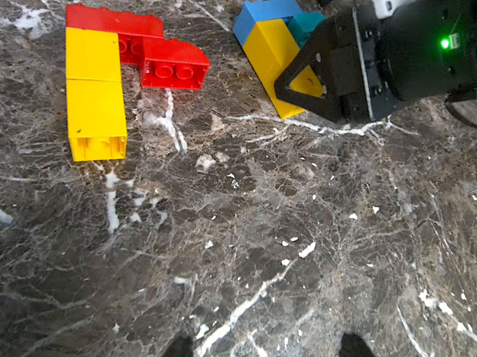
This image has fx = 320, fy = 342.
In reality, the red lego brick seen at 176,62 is five centimetres wide.
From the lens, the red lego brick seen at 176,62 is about twenty-four centimetres away.
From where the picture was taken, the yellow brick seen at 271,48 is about twenty-eight centimetres away.
